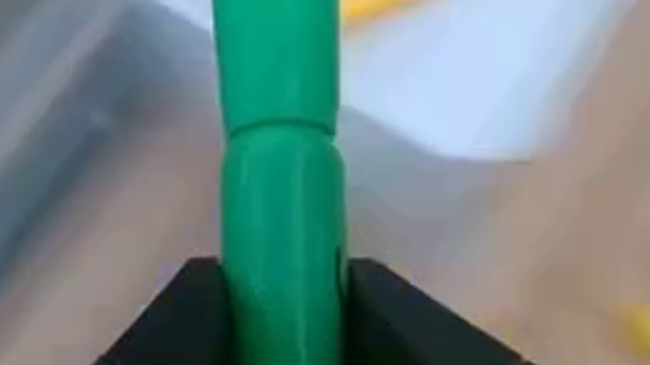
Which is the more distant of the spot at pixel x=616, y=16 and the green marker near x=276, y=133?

The spot at pixel x=616, y=16

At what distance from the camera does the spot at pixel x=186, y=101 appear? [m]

Roughly 0.294 m

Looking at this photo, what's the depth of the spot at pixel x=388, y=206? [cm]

Roughly 28.7 cm

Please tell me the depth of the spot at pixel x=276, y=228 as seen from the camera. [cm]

Roughly 9.6 cm

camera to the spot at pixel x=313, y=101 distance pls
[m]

Roughly 0.103 m

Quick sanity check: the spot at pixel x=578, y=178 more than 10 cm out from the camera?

Yes

